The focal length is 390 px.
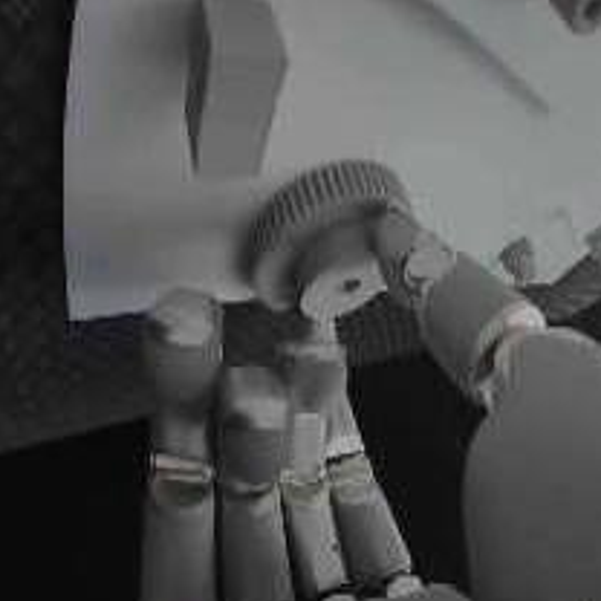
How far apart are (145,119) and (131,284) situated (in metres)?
0.05

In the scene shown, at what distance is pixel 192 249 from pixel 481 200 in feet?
0.41

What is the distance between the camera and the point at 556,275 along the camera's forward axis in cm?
32.6

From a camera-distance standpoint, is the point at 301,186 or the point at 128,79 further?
the point at 301,186

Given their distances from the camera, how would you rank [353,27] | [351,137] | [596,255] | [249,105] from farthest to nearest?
[596,255], [351,137], [353,27], [249,105]

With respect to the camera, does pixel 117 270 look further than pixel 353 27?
Yes

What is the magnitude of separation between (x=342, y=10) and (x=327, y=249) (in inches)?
2.22

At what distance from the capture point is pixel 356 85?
3.79 inches

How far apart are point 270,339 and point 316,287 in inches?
3.22

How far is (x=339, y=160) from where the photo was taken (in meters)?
0.12

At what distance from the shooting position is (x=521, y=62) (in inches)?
3.49

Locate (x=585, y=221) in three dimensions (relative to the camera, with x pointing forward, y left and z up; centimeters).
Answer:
(23.3, -20.5, 5.5)

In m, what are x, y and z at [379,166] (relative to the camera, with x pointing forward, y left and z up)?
(0.121, -0.024, 0.035)

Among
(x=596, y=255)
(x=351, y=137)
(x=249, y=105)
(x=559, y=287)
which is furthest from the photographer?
(x=559, y=287)

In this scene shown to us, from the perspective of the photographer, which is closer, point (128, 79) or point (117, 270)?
point (128, 79)

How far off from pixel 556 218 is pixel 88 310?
0.25m

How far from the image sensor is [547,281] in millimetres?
329

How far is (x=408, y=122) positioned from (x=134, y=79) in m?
0.08

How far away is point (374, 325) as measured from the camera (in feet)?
0.81

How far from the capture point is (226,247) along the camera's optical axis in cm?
13.0

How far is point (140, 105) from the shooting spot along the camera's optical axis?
3.22 inches

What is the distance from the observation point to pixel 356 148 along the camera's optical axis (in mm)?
115

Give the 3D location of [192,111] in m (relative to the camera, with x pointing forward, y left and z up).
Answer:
(0.070, 0.021, 0.028)
